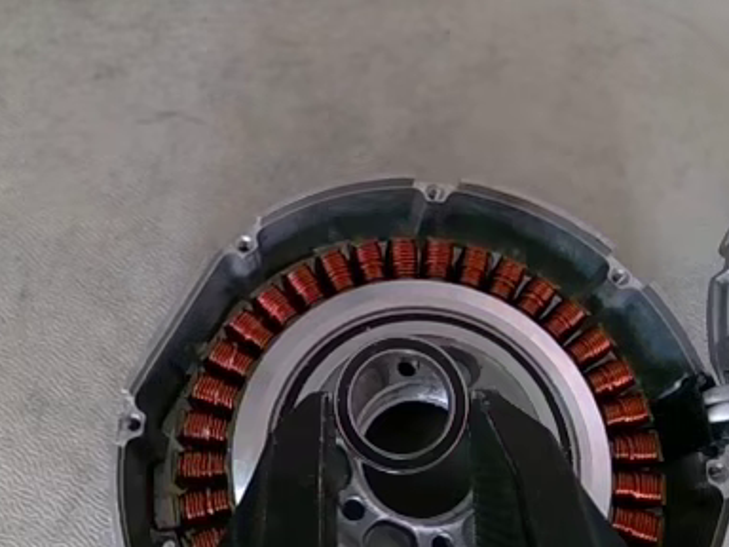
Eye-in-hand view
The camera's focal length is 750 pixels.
[request] Estimate the camera's range to the spot at (519,158). Answer in a sentence.
[reply] In camera coordinates, the spot at (519,158) has a depth of 0.166 metres.
[request] What's the distance from my viewpoint to the spot at (27,490)? Answer in a sentence.
[reply] The camera sees the spot at (27,490) at a depth of 0.130 metres.
[request] How far apart, point to point, are the spot at (722,447) and the spot at (27,490)? Answer in a sentence.
[reply] The actual distance between the spot at (722,447) and the spot at (27,490) is close to 0.117 metres.
[request] please estimate depth for the spot at (211,432)
Answer in a sentence.
[reply] The camera is separated from the spot at (211,432) by 0.107 metres.
[request] What's the depth of the spot at (722,447) in this frame? Answer in a sentence.
[reply] Looking through the camera, the spot at (722,447) is about 0.116 metres away.
[request] I want to know how far the spot at (638,413) is from the camera. Answer in a sentence.
[reply] In this image, the depth of the spot at (638,413) is roughly 0.122 metres.
